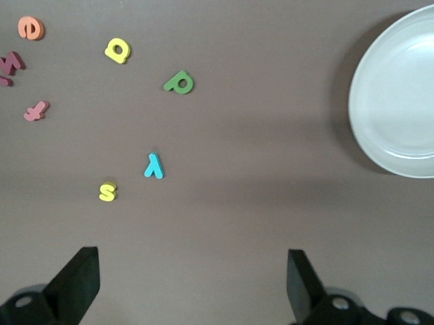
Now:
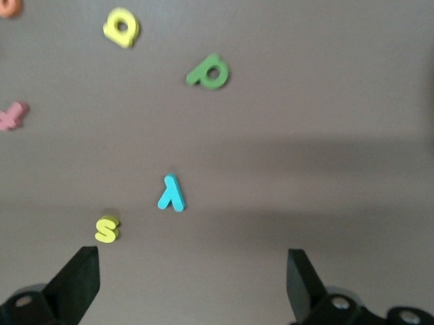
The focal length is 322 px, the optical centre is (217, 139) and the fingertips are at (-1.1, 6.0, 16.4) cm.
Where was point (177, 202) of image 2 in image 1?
[158, 172]
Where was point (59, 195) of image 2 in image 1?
[71, 167]
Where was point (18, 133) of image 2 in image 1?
[41, 123]
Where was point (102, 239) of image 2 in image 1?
[104, 198]
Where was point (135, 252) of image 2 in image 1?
[129, 207]
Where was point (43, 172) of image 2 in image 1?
[60, 150]
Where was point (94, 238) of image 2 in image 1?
[98, 198]
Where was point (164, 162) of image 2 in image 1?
[148, 144]
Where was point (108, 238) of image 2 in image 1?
[108, 198]
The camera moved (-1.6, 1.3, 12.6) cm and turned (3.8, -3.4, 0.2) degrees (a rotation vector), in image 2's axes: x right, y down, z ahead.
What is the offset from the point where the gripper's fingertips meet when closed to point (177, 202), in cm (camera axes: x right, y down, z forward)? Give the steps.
Same point in image 1: (158, 172)
Lens distortion: small
With the camera's turn undone = (158, 172) rotated by (-3.8, 3.4, -0.2) degrees = (177, 194)
Disparity in y = 194 - 202 = -8 px, too small to triangulate
Estimated depth ≈ 28.7 cm
Right of the camera = (x - centre x) · depth / focal length = (177 - 217) · 28.7 / 322 = -3.6 cm
Down from the camera = (y - centre y) · depth / focal length = (202 - 139) · 28.7 / 322 = 5.6 cm
Offset = (right, down, depth) - fingertips = (-3.6, 5.6, 28.7) - (-1.1, 6.0, 16.4) = (-2.5, -0.4, 12.3) cm
Between the fingers? no
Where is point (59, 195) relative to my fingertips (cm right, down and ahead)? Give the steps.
Same point in image 1: (71, 167)
Lens distortion: small
With the camera's turn undone = (71, 167) rotated by (-3.8, 3.4, -0.2) degrees = (93, 188)
Disparity in x = 93 - 59 = 34 px
Pixels from centre = 93 - 217 = -124 px
Depth = (focal length · move right - pixels from centre · move ahead) / disparity = (322 · (-1.6) - (-124) · 12.6) / 34 = (-515.2 - (-1562.4)) / 34 = 1047.2 / 34 = 30.8 cm
Right of the camera = (x - centre x) · depth / focal length = (59 - 217) · 30.8 / 322 = -15.1 cm
Down from the camera = (y - centre y) · depth / focal length = (195 - 139) · 30.8 / 322 = 5.4 cm
Offset = (right, down, depth) - fingertips = (-15.1, 5.4, 30.8) - (-1.1, 6.0, 16.4) = (-14.0, -0.6, 14.4) cm
Between the fingers? no
